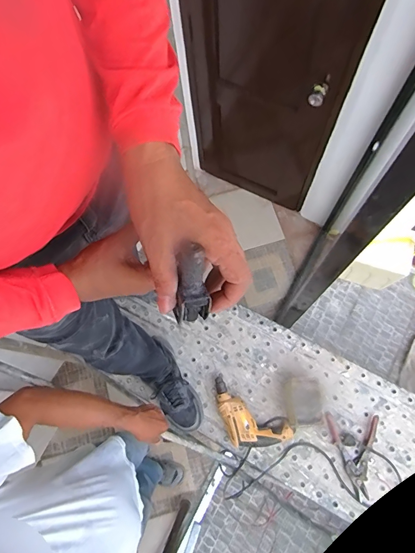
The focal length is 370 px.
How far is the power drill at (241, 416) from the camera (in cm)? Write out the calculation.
Edge pixels: (214, 382), (293, 435)
Physical size parallel to the image plane ≈ 28.4 cm
Apparent size = √((293 - 214)² + (435 - 382)²) = 95 px
Depth = focal length · physical size / apparent size = 370 · 28.4 / 95 = 110.6 cm
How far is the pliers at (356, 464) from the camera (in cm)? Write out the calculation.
Edge pixels: (372, 416), (368, 501)
Physical size parallel to the image plane ≈ 24.7 cm
Apparent size = √((372 - 368)² + (501 - 416)²) = 85 px
Depth = focal length · physical size / apparent size = 370 · 24.7 / 85 = 107.5 cm
